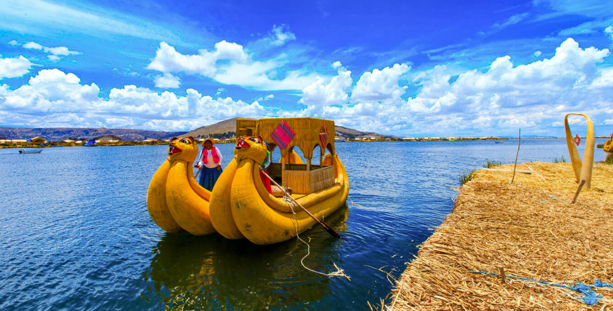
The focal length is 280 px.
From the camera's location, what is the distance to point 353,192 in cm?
1890

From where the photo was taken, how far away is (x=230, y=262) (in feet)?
26.5

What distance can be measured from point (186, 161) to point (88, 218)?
27.9ft

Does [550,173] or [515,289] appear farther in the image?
[550,173]

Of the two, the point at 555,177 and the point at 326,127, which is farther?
the point at 555,177

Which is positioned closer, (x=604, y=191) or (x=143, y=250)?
(x=143, y=250)

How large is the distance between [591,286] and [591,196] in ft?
32.6

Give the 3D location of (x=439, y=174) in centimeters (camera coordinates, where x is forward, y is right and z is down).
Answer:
(2709, 1291, 183)

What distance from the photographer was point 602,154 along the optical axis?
1896 inches

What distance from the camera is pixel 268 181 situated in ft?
31.9

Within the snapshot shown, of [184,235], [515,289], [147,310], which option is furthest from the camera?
[184,235]

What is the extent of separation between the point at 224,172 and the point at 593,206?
12506 mm

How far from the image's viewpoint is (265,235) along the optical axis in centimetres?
791

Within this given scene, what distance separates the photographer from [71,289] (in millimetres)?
7130

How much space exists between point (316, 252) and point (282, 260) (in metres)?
1.19

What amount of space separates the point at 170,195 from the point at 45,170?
124 feet

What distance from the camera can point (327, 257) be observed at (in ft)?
27.8

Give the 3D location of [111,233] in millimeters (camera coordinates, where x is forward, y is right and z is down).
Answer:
(11168, -7487, 2991)

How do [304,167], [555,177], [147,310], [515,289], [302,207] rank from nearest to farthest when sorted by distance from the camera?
[515,289]
[147,310]
[302,207]
[304,167]
[555,177]

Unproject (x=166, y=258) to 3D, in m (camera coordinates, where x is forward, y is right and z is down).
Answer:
(8.63, -4.18, 3.08)

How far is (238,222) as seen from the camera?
753cm

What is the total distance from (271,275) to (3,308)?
5771 mm

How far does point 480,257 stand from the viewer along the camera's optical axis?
5.98 meters
